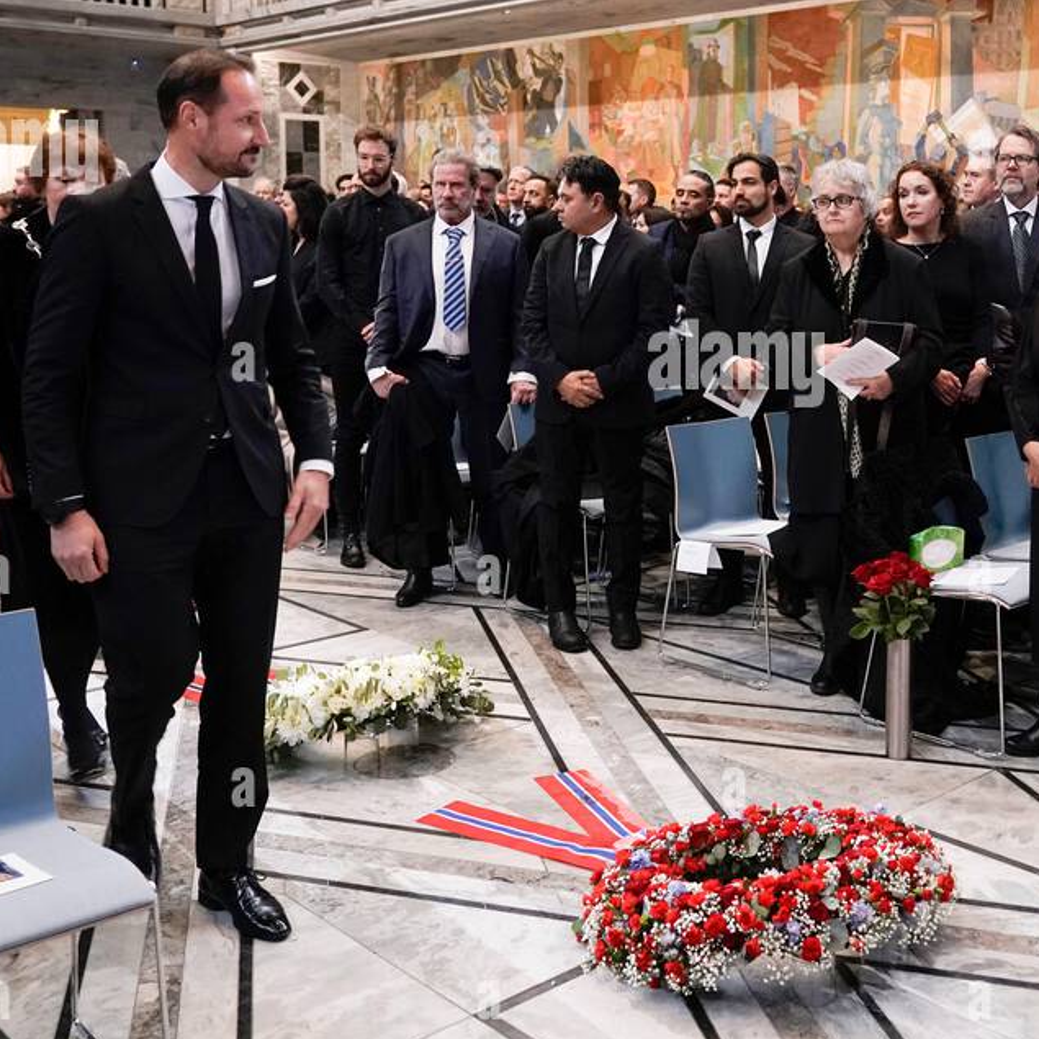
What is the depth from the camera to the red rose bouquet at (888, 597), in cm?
446.5
